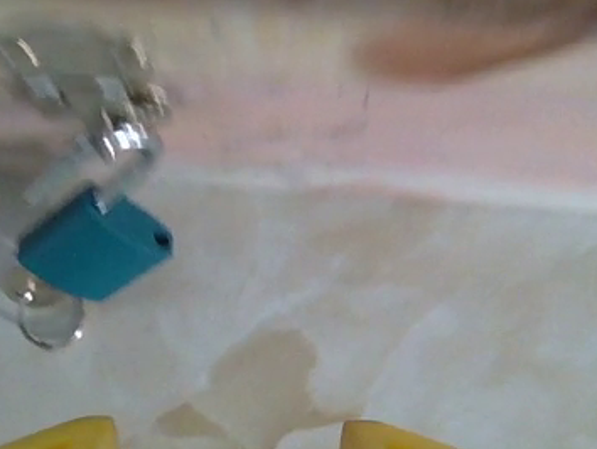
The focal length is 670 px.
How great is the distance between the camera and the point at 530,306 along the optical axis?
0.162 m

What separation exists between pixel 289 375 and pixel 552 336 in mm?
61

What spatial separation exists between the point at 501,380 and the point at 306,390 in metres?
0.045

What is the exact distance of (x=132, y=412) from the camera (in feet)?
0.494

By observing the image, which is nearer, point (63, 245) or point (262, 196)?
point (63, 245)

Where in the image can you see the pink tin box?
(403, 122)

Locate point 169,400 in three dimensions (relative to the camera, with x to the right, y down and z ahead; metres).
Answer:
(-0.030, 0.041, 0.152)

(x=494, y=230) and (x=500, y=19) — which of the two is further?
(x=494, y=230)

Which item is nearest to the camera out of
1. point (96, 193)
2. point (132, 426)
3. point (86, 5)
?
point (86, 5)

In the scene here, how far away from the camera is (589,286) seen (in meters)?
0.164

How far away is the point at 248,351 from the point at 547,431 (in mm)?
69

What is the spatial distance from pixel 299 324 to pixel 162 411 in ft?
0.123

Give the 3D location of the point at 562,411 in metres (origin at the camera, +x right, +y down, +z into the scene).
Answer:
(0.059, 0.042, 0.157)

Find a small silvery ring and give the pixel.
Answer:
(49, 311)

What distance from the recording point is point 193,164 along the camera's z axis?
0.153 metres

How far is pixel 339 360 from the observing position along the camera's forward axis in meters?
0.156

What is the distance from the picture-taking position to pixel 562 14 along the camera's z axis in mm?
89

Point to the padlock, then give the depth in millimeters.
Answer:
[95, 243], 130 millimeters

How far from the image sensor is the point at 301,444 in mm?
152

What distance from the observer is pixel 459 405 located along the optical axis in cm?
15.6
